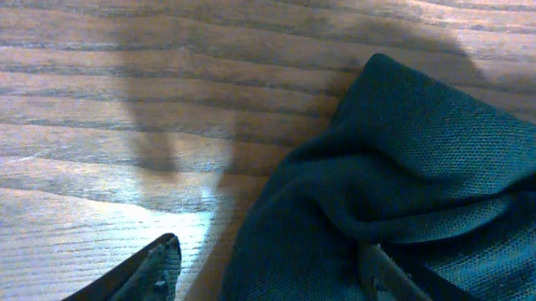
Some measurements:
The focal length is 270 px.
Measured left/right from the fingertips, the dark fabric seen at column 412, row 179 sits 5 cm to the right.
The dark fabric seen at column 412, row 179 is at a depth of 9 cm.
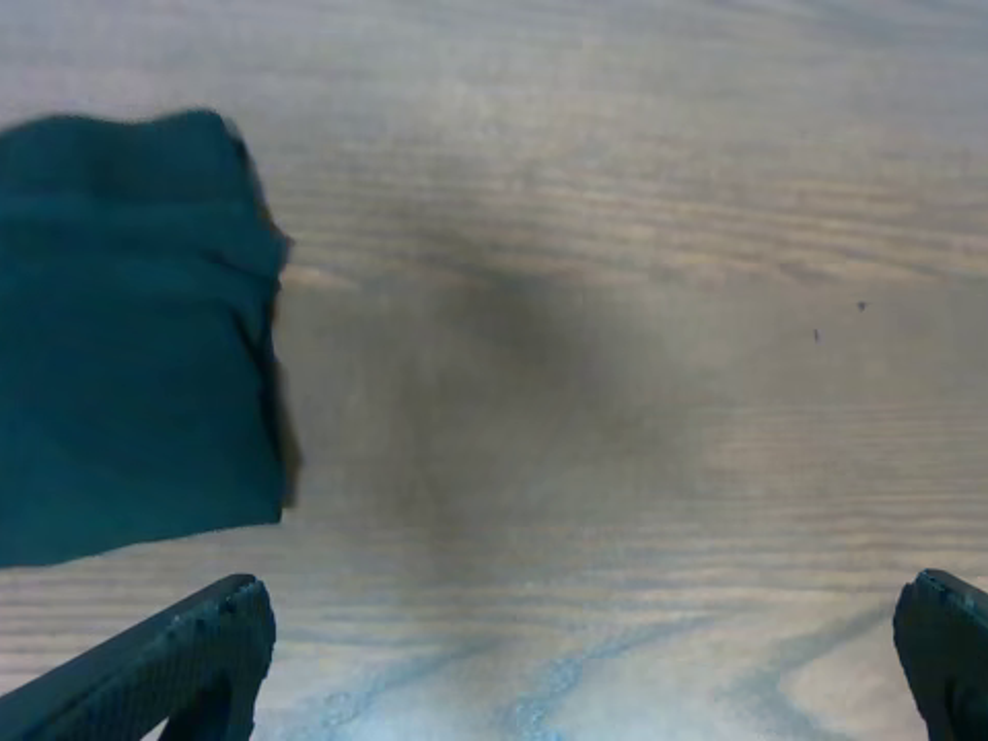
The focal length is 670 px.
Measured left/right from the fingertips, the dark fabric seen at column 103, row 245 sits 22 cm to the left.
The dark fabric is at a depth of 30 cm.
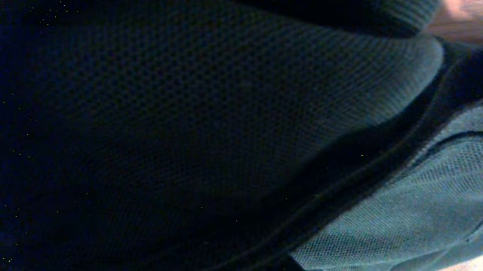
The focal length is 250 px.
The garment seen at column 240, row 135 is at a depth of 7 cm.
